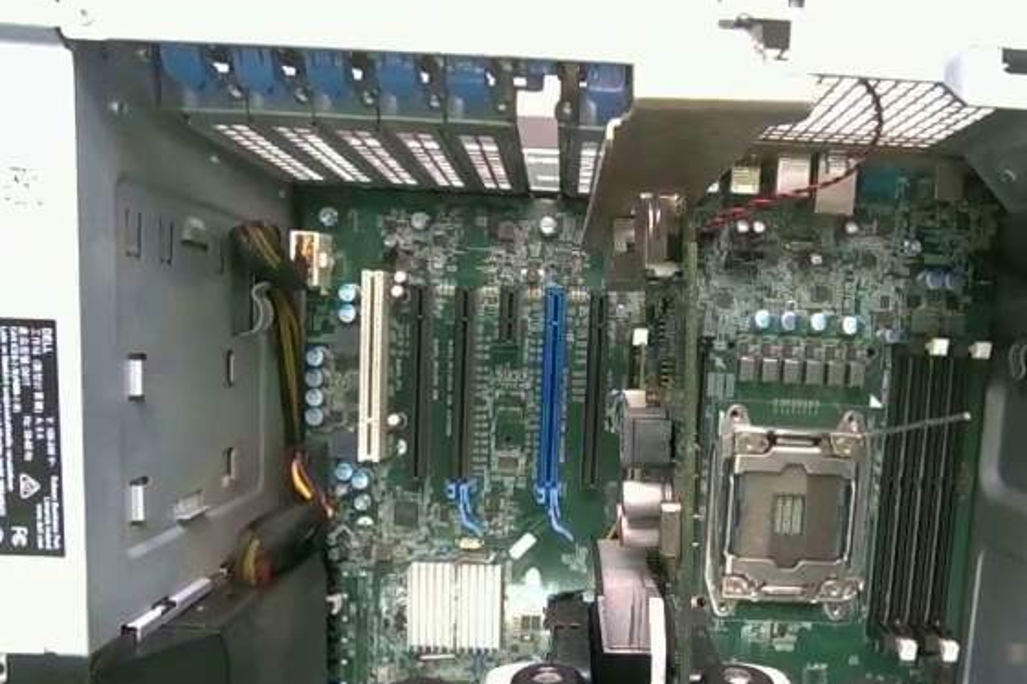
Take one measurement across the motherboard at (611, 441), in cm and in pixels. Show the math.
Physical size ≈ 30.9 cm
Endpoints: (326, 451), (977, 430)
Size in the image = √((977 - 326)² + (451 - 430)²) = 651 px
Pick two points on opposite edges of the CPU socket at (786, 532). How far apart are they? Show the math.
Physical size ≈ 8.4 cm
Endpoints: (783, 601), (791, 427)
Size in the image = √((791 - 783)² + (601 - 427)²) = 174 px
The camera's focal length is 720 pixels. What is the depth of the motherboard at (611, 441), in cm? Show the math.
Depth = focal length × physical size / size in the image = 720 × 30.9 / 651 = 34.2 cm
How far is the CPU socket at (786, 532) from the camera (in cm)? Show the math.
Depth = focal length × physical size / size in the image = 720 × 8.4 / 174 = 34.8 cm
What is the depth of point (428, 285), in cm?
33.2
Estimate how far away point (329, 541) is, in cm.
33.5
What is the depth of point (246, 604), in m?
0.254
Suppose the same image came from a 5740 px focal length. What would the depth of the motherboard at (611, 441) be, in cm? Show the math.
Depth = focal length × physical size / size in the image = 5740 × 30.9 / 651 = 272.5 cm
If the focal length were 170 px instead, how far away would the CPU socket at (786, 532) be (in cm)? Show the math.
Depth = focal length × physical size / size in the image = 170 × 8.4 / 174 = 8.2 cm
